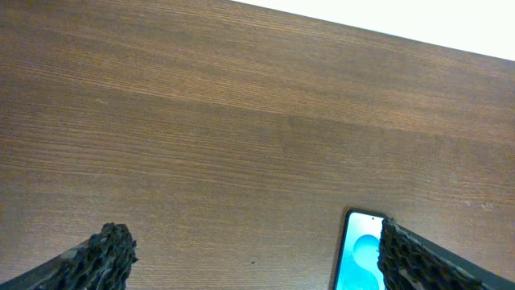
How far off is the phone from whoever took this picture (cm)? 35.6 centimetres
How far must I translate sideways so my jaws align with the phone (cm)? right 13.8 centimetres
